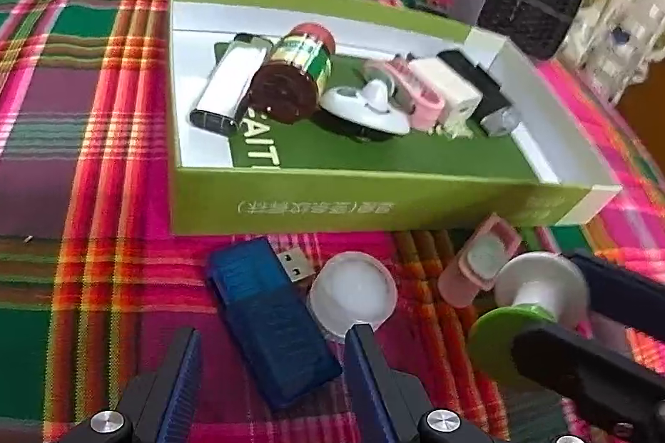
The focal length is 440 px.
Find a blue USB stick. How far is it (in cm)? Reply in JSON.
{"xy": [271, 317], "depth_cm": 13.0}
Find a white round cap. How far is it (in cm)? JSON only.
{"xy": [352, 296], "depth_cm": 13.6}
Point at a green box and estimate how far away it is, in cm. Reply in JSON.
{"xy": [377, 207], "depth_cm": 16.0}
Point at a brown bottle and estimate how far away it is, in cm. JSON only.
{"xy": [295, 71], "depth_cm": 18.1}
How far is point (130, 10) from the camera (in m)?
0.24
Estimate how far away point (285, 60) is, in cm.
18.1
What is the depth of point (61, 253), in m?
0.14
